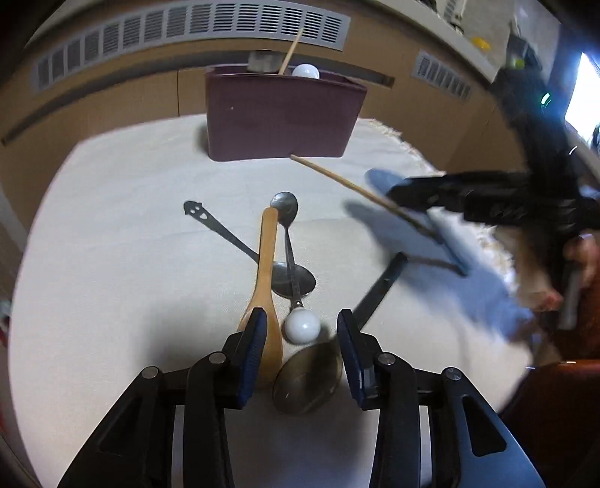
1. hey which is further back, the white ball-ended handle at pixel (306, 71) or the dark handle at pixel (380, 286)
The white ball-ended handle is deeper.
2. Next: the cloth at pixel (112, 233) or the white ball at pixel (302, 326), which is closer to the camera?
That would be the white ball.
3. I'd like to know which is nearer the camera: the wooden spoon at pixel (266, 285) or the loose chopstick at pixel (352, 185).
The wooden spoon, I think.
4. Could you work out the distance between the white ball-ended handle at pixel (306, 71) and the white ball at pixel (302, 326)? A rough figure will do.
Around 282 mm.
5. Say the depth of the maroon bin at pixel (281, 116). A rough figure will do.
Estimated at 217 mm.
